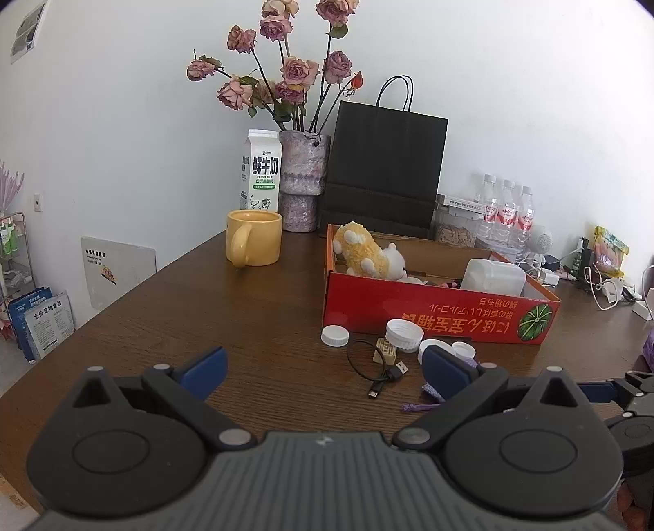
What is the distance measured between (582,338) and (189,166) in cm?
105.1

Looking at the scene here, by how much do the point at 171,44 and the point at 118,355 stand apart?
3.138 ft

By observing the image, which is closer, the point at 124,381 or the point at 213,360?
the point at 124,381

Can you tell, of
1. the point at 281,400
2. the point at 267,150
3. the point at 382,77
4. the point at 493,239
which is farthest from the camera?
the point at 493,239

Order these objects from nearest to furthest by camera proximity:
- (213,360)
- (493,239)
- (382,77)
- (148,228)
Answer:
(213,360)
(382,77)
(493,239)
(148,228)

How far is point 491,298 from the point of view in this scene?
32.5 centimetres

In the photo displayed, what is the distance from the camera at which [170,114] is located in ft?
2.49

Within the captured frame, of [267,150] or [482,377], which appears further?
[267,150]

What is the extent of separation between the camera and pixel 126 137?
2.611 feet

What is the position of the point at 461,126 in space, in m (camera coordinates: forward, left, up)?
(0.685, -0.362, 0.388)

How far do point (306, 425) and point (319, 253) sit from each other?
0.42 m

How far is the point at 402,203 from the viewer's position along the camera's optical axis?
0.67m

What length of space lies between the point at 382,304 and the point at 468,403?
0.861 ft

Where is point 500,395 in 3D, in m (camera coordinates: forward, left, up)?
(0.078, -0.054, -0.038)

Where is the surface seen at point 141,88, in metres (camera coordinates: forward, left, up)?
(0.731, 0.605, 0.609)

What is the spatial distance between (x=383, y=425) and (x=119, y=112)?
1.15 meters

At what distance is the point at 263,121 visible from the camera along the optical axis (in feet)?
2.44

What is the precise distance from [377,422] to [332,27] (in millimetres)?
630

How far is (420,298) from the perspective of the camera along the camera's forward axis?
1.071 ft

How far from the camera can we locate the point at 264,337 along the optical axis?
318 mm

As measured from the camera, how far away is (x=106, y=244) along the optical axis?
941 mm

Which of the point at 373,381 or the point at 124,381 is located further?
the point at 373,381

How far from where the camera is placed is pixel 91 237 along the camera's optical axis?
947 millimetres
